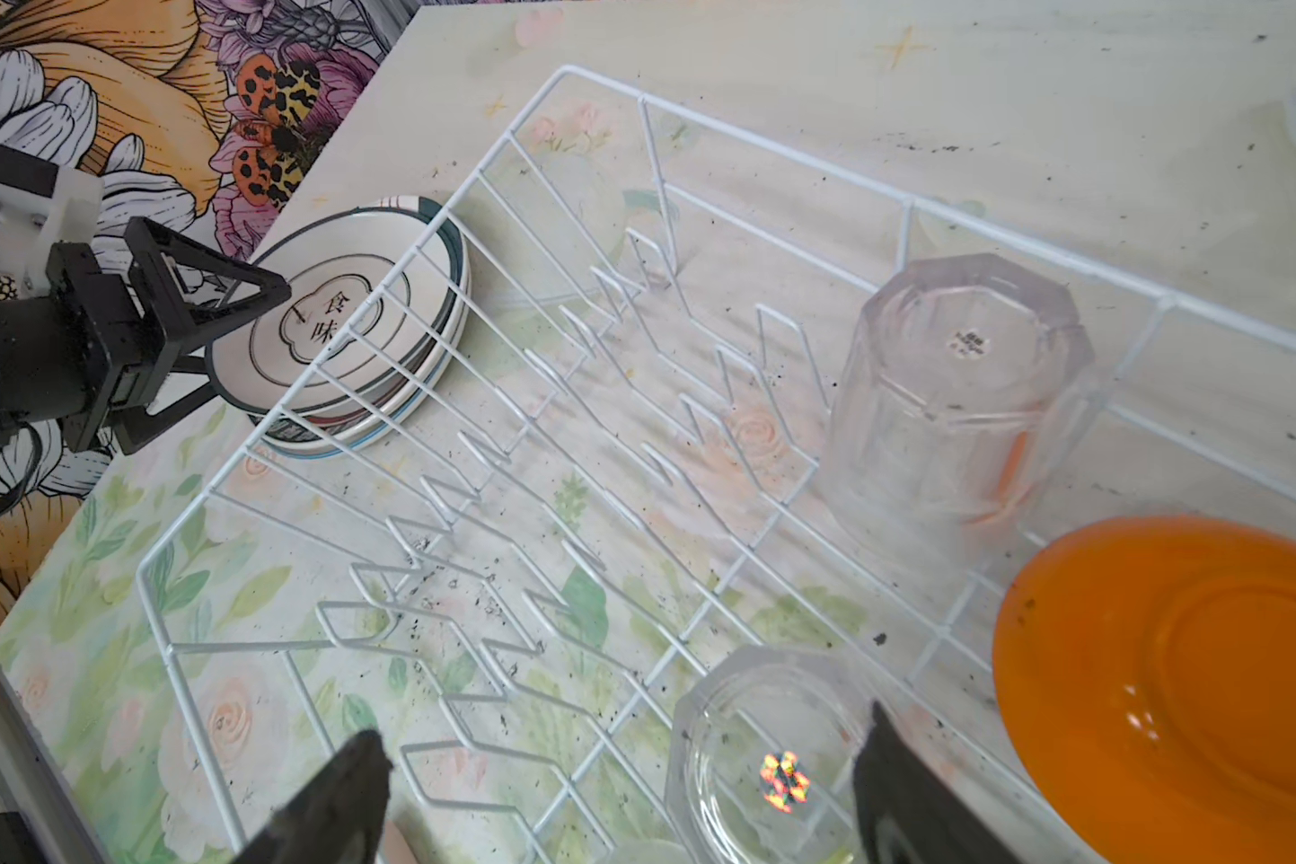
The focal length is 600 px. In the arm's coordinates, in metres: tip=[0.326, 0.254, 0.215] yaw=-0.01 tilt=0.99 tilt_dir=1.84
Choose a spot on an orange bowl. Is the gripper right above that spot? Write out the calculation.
Orange bowl: pixel (1239, 735)
Spot straight below the gripper: (736, 753)
Offset right in the picture ≈ 0.129 m
Offset up in the picture ≈ 0.004 m
Picture right, in the arm's axes = (cos(yaw), sin(yaw)) = (cos(-0.01), sin(-0.01)) = (1.000, -0.010)
Picture up, in the arm's axes = (-sin(yaw), cos(yaw)) = (0.010, 1.000)
Move = offset right × picture right + offset up × picture up = 0.129 × (1.000, -0.010) + 0.004 × (0.010, 1.000) = (0.129, 0.003) m
Goal = tip + move = (0.326, 0.254) + (0.129, 0.003) = (0.455, 0.257) m
Distance to move = √(0.129² + 0.003²) = 0.129 m
Lined up (within 0.02 m)? 0.129 ≥ 0.02, so no
